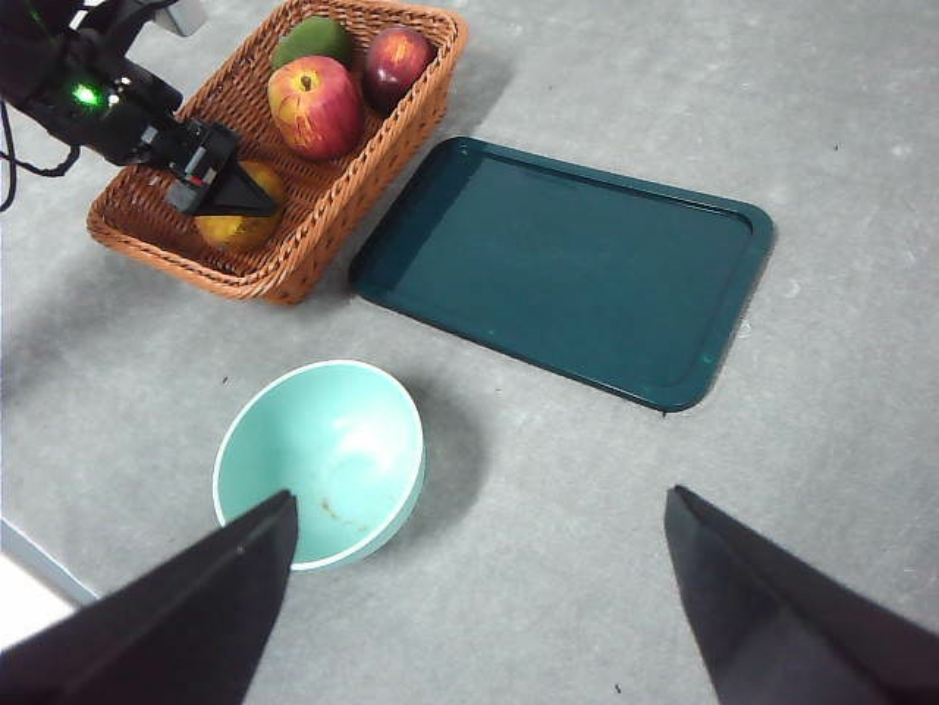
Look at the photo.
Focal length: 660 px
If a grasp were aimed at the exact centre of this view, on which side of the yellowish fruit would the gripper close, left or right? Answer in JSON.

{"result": "right"}

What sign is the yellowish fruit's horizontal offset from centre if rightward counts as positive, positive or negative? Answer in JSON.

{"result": "negative"}

